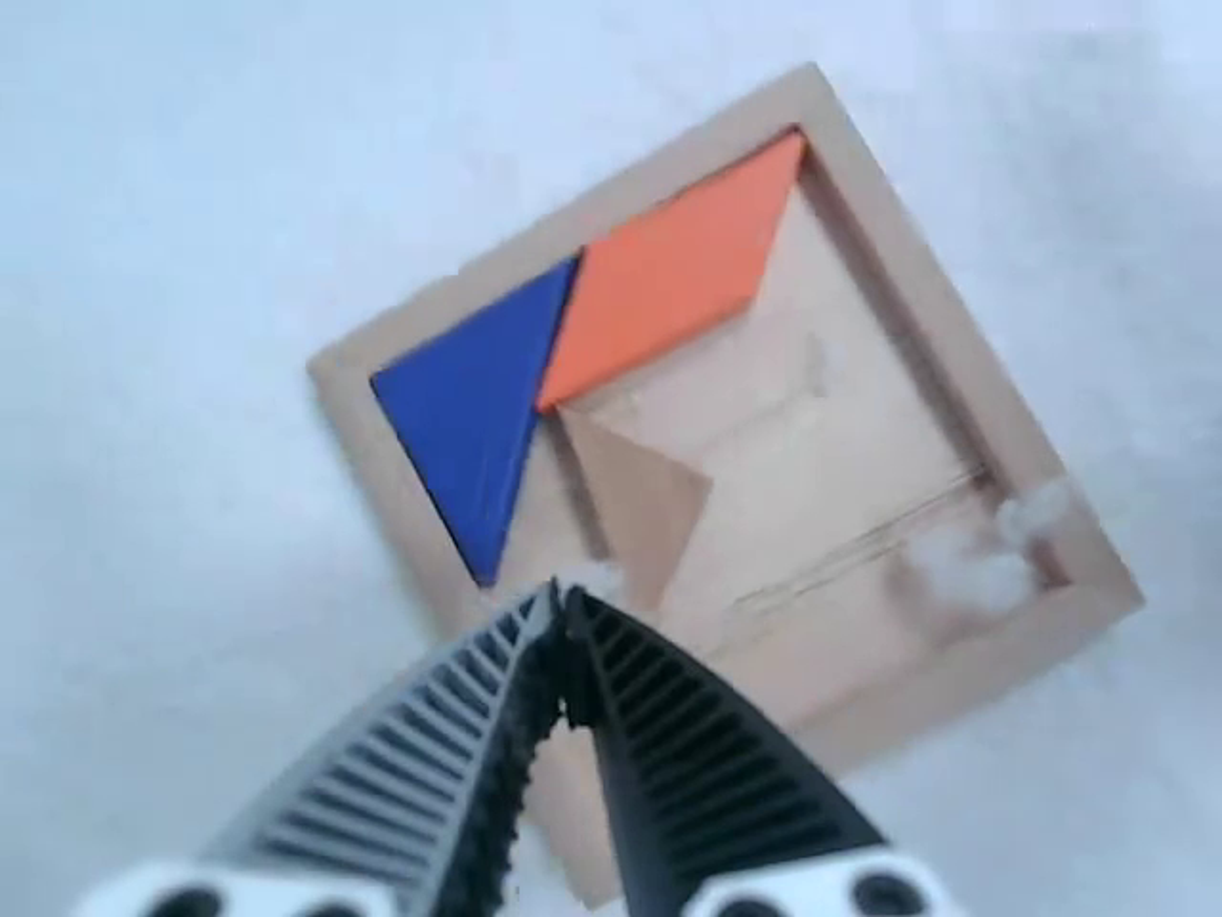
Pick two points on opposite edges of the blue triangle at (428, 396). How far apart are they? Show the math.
Actual size: about 3.5 cm
Endpoints: (370, 381), (533, 423)
Size in the image = sqrt((533 - 370)^2 + (423 - 381)^2) = 168 px
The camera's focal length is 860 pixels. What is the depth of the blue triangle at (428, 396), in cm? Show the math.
Distance = focal length * actual size / size in the image = 860 * 3.5 / 168 = 17.9 cm
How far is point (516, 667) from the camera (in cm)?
10.9
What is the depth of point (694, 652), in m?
0.176
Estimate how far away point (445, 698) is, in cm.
10.2
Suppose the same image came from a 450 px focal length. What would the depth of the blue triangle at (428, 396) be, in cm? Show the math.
Distance = focal length * actual size / size in the image = 450 * 3.5 / 168 = 9.4 cm
